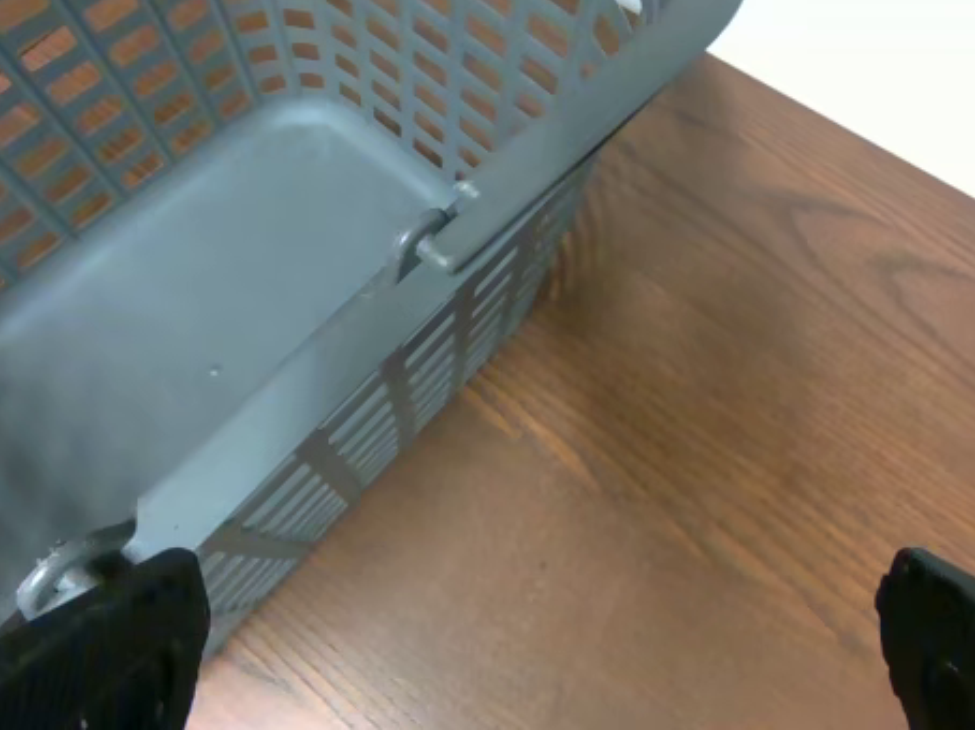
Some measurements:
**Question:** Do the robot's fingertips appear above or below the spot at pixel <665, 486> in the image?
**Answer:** In the image, the robot's fingertips are below the spot at pixel <665, 486>.

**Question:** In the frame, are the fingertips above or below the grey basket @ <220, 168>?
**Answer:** In the frame, the fingertips are below the grey basket @ <220, 168>.

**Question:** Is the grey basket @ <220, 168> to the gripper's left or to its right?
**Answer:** Left, that's it.

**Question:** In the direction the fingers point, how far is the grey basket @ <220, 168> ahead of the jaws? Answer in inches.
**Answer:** 15.1 in forward.

